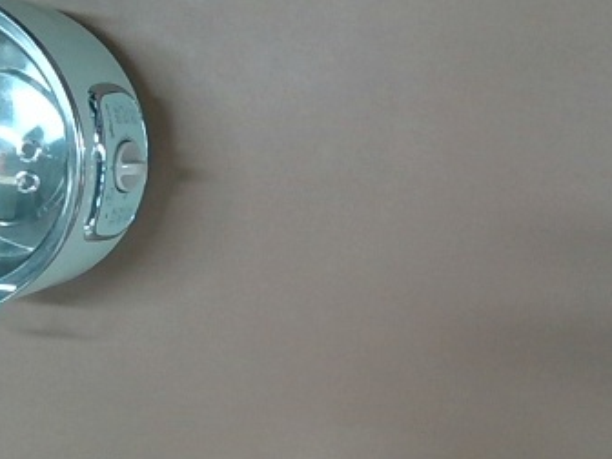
Looking through the camera, point (153, 48) is about 0.632 metres away.
Point (119, 117) lies at roughly 0.555 metres from the camera.
As the crow flies, point (434, 359) to point (153, 48) is 0.371 metres.
The estimated depth of point (558, 122) from the camera is 0.584 metres.
